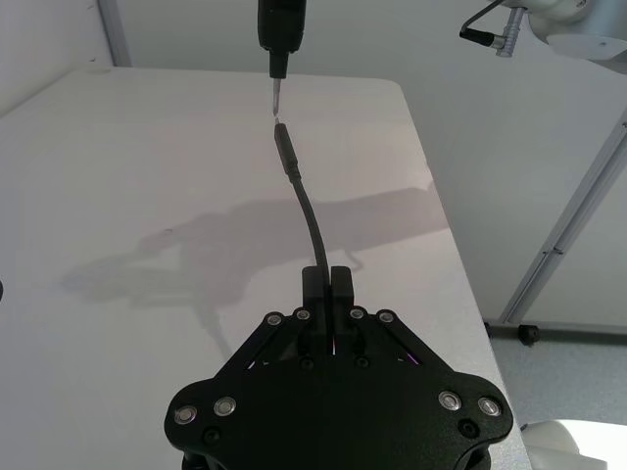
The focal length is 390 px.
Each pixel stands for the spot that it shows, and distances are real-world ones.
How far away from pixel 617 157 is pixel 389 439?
88.8cm

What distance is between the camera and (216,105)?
0.50 meters

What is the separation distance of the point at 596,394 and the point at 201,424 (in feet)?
4.08

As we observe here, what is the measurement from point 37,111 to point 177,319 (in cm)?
41.3

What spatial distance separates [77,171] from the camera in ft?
1.26

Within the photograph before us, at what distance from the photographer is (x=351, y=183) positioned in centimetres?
36.6

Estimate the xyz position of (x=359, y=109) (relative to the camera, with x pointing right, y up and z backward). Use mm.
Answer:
(59, 162, -488)

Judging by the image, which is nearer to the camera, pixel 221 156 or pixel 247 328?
pixel 247 328

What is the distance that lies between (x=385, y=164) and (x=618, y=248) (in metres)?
0.84

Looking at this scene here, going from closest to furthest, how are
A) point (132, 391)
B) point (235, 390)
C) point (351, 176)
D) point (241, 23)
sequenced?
point (235, 390) → point (132, 391) → point (351, 176) → point (241, 23)

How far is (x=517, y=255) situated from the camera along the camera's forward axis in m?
0.94

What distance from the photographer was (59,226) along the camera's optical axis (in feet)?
1.06

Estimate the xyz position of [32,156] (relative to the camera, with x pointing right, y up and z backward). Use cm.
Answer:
(-29.8, 8.6, -40.7)

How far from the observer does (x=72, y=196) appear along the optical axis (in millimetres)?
353

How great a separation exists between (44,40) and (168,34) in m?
0.19

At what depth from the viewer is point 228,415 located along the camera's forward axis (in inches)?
4.29

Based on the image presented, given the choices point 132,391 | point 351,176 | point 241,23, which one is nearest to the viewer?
point 132,391

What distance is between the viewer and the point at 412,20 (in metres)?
0.63

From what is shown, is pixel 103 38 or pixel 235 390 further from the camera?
pixel 103 38

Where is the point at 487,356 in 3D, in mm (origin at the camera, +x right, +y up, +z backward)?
(109, -75, -238)

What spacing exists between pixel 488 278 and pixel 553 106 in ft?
1.50

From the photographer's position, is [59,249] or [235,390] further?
[59,249]

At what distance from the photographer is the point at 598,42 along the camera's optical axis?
0.963 feet
